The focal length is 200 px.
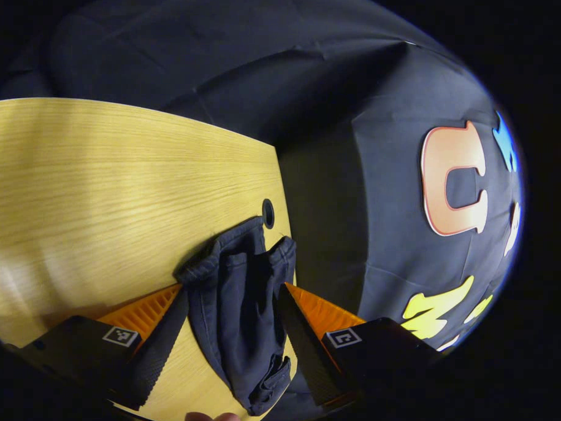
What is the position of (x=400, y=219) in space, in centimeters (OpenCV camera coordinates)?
(30.0, 2.4, 42.0)

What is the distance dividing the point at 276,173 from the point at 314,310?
433 mm

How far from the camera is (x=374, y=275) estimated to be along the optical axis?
1.508ft

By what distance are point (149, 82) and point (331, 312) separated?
63.9 cm

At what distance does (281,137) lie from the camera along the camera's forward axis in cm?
50.6

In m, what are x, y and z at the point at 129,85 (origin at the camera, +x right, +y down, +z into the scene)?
(-0.386, -0.404, 0.311)

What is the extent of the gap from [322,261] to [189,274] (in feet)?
1.407

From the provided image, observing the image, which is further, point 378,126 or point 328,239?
point 328,239

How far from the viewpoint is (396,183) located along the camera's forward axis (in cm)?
40.6

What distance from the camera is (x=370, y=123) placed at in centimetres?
38.9

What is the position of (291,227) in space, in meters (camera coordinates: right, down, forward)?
(0.032, 0.055, 0.543)

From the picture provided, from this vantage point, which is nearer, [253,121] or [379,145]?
[379,145]

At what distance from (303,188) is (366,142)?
210 millimetres

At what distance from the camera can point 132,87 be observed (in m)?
0.323

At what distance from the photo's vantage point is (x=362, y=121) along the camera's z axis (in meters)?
0.392

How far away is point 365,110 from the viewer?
1.256 feet

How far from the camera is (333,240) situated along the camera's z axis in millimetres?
488

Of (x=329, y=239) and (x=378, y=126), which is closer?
(x=378, y=126)

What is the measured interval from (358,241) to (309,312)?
0.397m

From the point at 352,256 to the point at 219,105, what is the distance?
59.3 centimetres

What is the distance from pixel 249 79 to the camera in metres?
0.417
